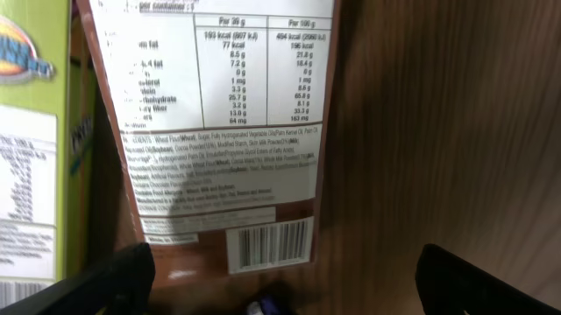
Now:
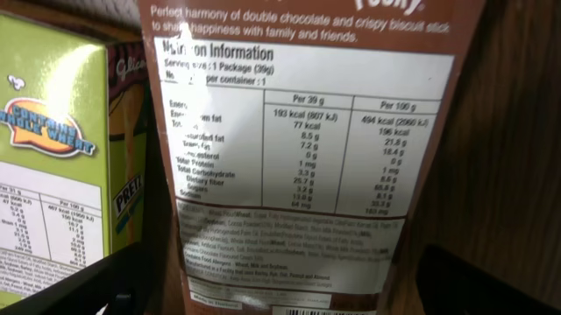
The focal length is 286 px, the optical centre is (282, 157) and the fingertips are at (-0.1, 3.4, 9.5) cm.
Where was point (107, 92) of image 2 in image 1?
[69, 4]
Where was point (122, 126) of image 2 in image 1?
[80, 51]
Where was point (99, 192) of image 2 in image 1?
[55, 122]
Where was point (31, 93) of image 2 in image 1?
out of view
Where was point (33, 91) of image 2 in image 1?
out of view
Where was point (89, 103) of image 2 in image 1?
[47, 15]
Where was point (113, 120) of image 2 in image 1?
[74, 40]
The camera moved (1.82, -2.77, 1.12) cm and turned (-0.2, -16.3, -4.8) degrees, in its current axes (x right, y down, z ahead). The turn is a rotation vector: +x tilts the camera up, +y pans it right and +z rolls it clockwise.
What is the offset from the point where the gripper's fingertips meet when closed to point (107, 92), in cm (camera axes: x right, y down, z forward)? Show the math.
In image 1: (69, 4)
Lens distortion: small
Corrected for the turn = (69, 4) rotated by (0.2, 16.3, 4.8) degrees = (186, 12)
Disparity in y = 12 - 92 = -80 px
Pixels from centre = 12 - 157 = -145 px
Depth = (focal length × move down - pixels from centre × move ahead) / disparity = (286 × (-2.77) - (-145) × 1.12) / (-80) = (-792.22 - (-162.4)) / (-80) = -629.82 / (-80) = 7.9 cm
Right of the camera = (x - centre x) × depth / focal length = (107 - 282) × 7.9 / 286 = -4.8 cm
Down from the camera = (y - centre y) × depth / focal length = (92 - 157) × 7.9 / 286 = -1.8 cm
From the fingertips = (right, down, depth) - fingertips = (-4.8, -1.8, 7.9) - (-0.1, 3.4, 9.5) = (-4.7, -5.2, -1.6) cm
Between the fingers? no
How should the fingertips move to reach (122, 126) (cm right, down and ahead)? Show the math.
In image 1: (80, 51)
Lens distortion: small
Corrected for the turn = (80, 51) rotated by (0.2, 16.3, 4.8) degrees = (191, 53)
Disparity in y = 53 - 126 = -73 px
Pixels from centre = 53 - 157 = -104 px
Depth = (focal length × move down - pixels from centre × move ahead) / disparity = (286 × (-2.77) - (-104) × 1.12) / (-73) = (-792.22 - (-116.48)) / (-73) = -675.74 / (-73) = 9.3 cm
Right of the camera = (x - centre x) × depth / focal length = (122 - 282) × 9.3 / 286 = -5.2 cm
Down from the camera = (y - centre y) × depth / focal length = (126 - 157) × 9.3 / 286 = -1.0 cm
From the fingertips = (right, down, depth) - fingertips = (-5.2, -1.0, 9.3) - (-0.1, 3.4, 9.5) = (-5.1, -4.4, -0.2) cm
Between the fingers? no
